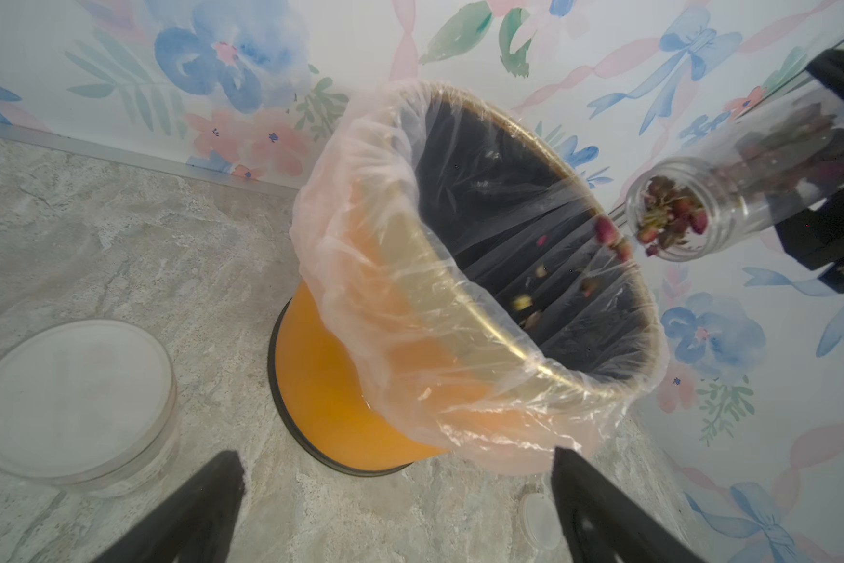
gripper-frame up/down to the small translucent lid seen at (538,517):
0.35m down
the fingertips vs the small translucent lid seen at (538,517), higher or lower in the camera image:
higher
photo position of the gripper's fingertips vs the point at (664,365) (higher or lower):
lower
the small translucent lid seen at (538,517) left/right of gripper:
right
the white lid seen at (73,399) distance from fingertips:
0.14m
